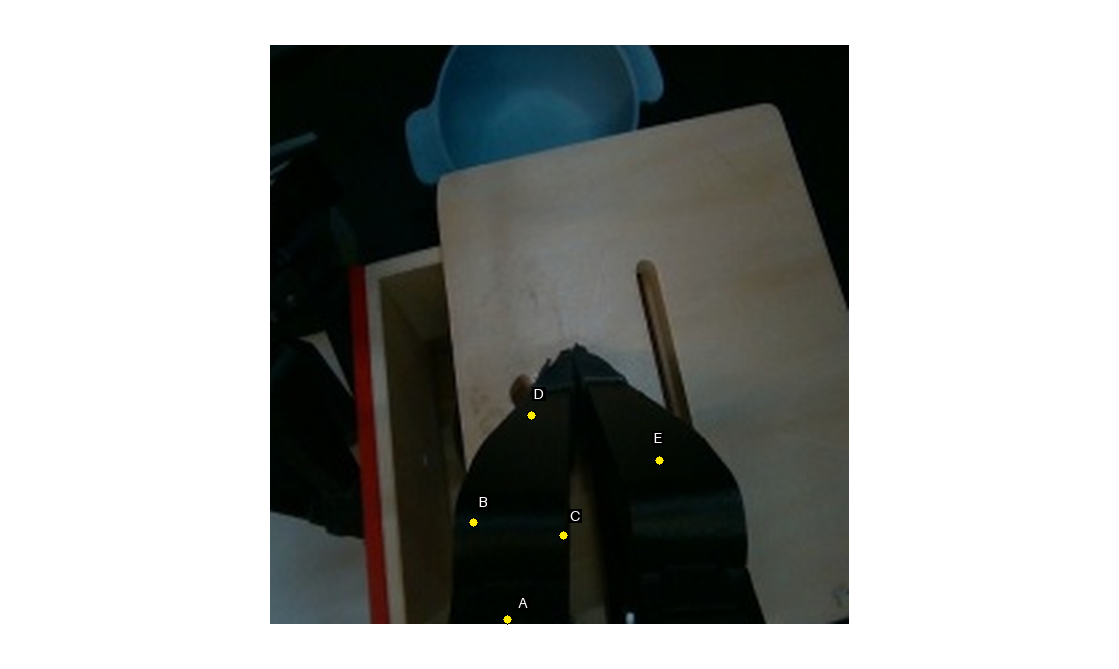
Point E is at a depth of 0.081 meters.
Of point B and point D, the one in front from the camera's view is point B.
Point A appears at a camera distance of 0.066 meters.
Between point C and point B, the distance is 0.015 meters.
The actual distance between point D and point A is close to 0.040 meters.
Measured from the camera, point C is 0.070 meters away.
